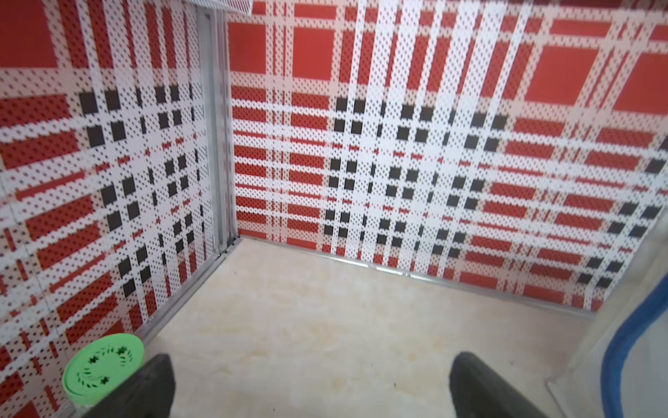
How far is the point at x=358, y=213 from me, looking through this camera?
About 0.582m from the camera.
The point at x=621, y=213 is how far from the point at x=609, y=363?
Roughly 0.383m.
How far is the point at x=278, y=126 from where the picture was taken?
The depth is 0.530m.
